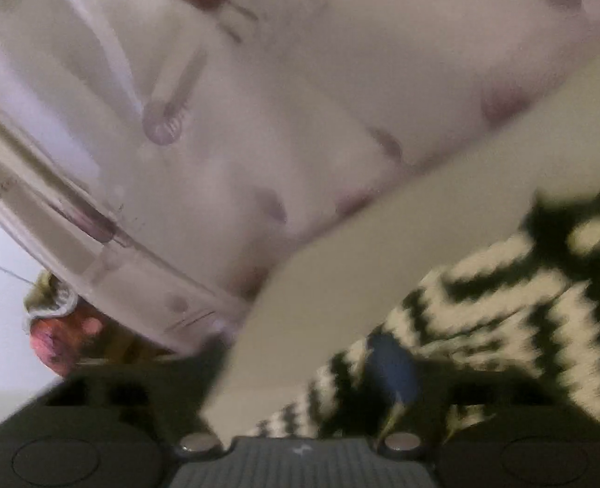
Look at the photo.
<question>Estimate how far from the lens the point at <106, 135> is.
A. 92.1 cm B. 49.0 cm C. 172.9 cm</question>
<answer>B. 49.0 cm</answer>
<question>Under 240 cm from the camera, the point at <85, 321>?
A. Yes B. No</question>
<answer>A. Yes</answer>
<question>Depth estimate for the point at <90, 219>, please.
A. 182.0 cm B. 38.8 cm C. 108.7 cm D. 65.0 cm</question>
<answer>D. 65.0 cm</answer>
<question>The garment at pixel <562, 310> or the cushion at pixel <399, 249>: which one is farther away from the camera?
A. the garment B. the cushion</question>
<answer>B. the cushion</answer>
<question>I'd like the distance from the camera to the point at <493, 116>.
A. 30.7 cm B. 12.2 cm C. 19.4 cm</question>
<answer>A. 30.7 cm</answer>
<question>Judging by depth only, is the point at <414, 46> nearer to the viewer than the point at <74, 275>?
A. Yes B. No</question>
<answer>A. Yes</answer>
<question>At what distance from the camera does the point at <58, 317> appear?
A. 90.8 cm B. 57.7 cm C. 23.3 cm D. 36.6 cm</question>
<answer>A. 90.8 cm</answer>
